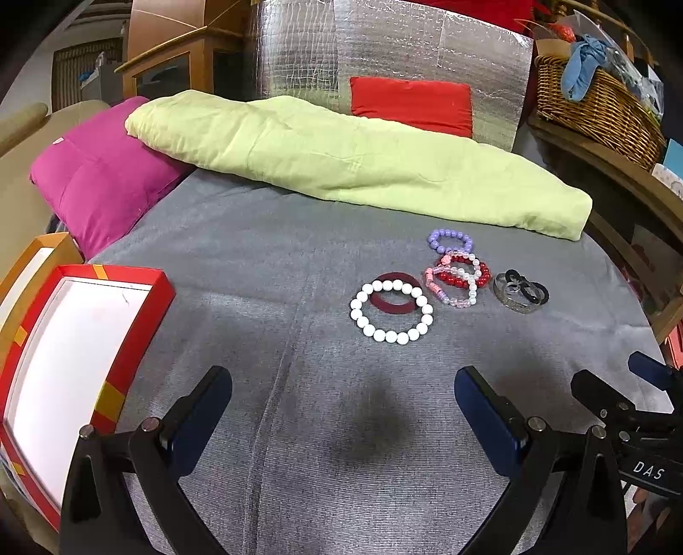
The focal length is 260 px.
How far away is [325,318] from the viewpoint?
0.714 ft

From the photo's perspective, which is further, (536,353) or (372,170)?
(372,170)

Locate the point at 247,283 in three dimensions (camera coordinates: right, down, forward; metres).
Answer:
(-0.090, -0.009, 0.242)

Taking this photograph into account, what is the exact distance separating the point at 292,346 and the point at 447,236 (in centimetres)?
23.5

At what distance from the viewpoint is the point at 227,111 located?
30.8 centimetres

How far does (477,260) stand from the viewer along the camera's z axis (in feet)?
0.873

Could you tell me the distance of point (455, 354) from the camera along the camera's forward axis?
0.193 m

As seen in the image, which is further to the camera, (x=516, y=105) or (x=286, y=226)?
(x=516, y=105)

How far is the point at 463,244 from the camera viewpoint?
0.986ft

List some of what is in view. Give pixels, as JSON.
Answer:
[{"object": "black hair tie", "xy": [539, 295]}, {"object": "purple bead bracelet", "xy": [450, 234]}, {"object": "wicker basket", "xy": [598, 107]}, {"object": "pink bead bracelet", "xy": [459, 301]}, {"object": "silver bangle", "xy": [512, 304]}, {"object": "dark red ring", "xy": [395, 308]}]

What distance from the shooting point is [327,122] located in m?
0.386

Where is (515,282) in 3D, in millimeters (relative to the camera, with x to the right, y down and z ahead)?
(195, -12, 246)

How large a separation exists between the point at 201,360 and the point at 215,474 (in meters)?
0.090

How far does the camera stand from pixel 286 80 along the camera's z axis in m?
0.693

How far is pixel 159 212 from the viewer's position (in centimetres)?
33.7

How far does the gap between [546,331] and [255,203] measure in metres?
0.407

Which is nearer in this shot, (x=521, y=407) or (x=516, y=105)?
(x=521, y=407)

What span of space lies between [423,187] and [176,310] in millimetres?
358
